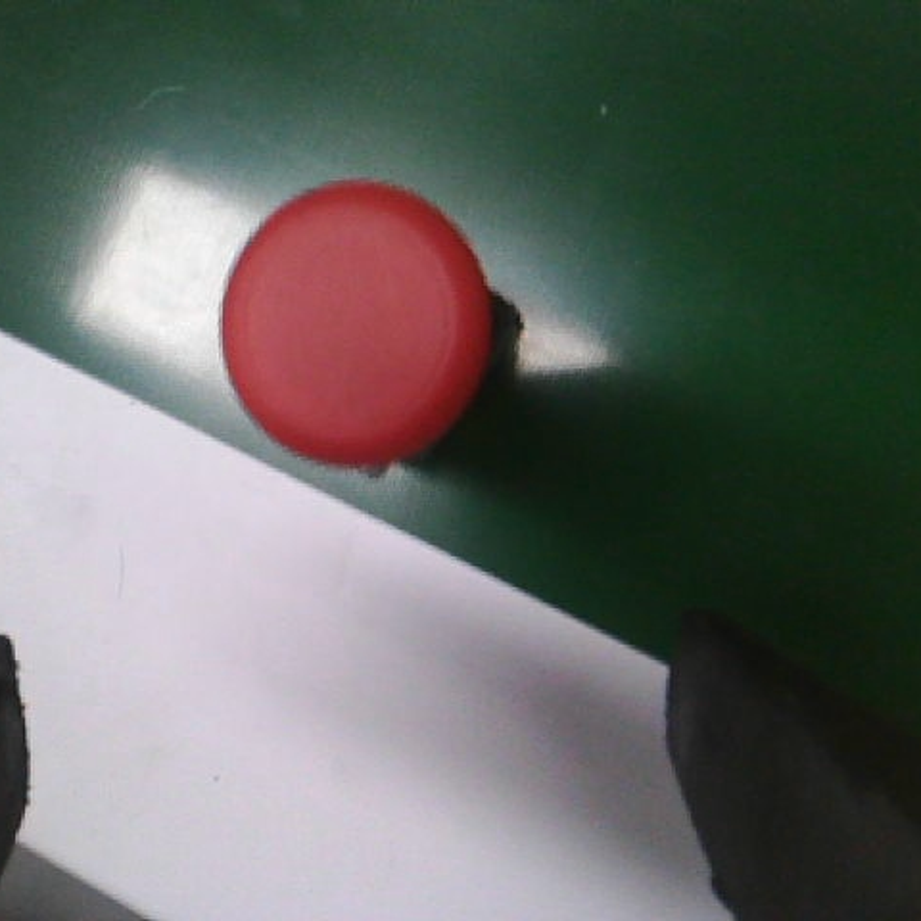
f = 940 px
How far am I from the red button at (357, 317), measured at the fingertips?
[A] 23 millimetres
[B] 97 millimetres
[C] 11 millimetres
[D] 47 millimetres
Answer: [D] 47 millimetres
